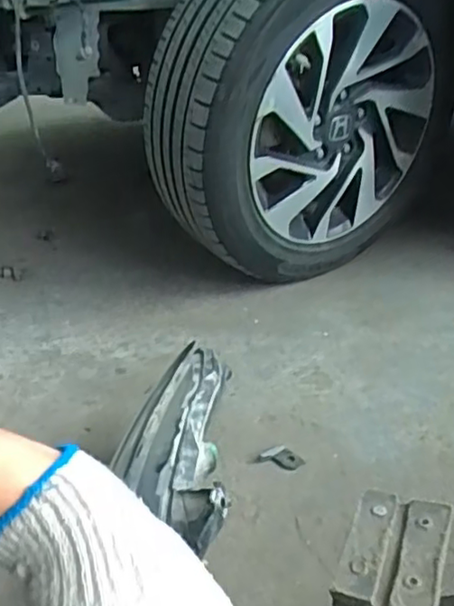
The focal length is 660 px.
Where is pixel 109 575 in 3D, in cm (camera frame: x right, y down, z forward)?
(-4.2, 9.9, 23.4)

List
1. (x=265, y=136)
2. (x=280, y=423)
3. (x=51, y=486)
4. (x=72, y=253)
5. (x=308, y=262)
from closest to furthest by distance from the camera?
(x=51, y=486), (x=280, y=423), (x=265, y=136), (x=308, y=262), (x=72, y=253)

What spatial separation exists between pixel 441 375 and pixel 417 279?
0.310 metres

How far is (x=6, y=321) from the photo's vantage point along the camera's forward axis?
1.264 meters

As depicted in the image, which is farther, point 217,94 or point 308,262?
point 308,262

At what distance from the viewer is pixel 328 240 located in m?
1.334

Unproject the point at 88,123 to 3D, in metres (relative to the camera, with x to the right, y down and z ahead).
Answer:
(-0.347, -0.447, 1.650)

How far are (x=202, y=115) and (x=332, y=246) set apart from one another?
1.391 feet

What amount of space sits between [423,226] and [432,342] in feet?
1.209

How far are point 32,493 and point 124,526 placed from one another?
0.122 ft

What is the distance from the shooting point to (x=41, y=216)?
1669 mm

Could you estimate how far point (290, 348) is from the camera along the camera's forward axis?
1.156 meters

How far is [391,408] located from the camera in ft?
3.297

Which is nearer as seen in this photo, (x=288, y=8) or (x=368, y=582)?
(x=368, y=582)

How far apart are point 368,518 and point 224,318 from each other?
0.713m

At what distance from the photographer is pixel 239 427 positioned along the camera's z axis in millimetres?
968

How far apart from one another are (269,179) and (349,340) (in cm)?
31.8

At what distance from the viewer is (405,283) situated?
132.7 cm

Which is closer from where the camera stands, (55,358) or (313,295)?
(55,358)

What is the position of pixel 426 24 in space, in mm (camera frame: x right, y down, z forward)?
(370, -515, 1241)

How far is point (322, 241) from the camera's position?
52.09 inches

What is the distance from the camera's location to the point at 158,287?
137.5cm

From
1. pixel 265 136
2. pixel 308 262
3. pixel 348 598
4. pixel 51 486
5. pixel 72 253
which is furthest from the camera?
pixel 72 253
